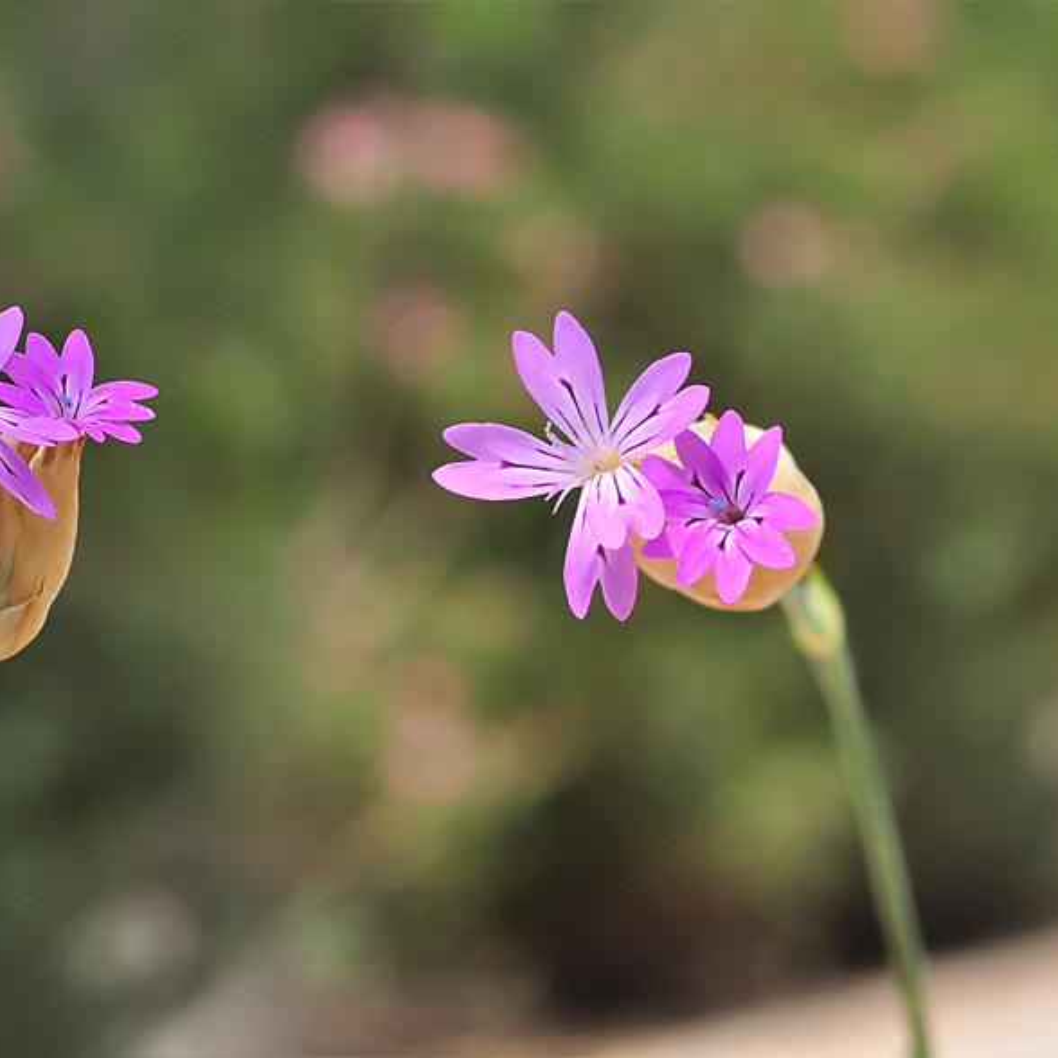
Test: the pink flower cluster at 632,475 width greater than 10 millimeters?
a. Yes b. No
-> a.
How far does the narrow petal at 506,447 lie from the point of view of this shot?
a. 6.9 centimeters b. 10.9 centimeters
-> b.
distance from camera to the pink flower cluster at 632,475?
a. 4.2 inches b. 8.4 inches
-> a.
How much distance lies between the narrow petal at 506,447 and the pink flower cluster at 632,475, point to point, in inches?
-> 0.3 inches.
